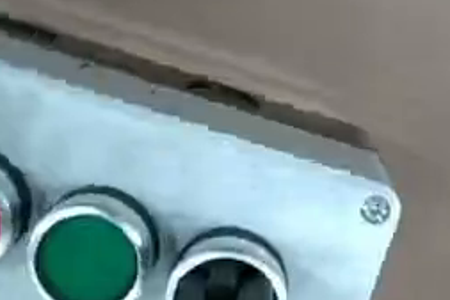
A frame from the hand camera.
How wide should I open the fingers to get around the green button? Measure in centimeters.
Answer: 2.3
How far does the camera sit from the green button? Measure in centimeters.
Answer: 15.7
